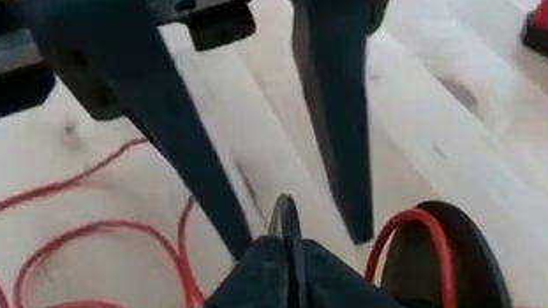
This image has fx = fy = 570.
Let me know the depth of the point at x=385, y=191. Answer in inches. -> 9.2 inches
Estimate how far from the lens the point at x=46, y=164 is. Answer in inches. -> 9.6 inches
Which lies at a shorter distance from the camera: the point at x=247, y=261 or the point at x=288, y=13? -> the point at x=247, y=261
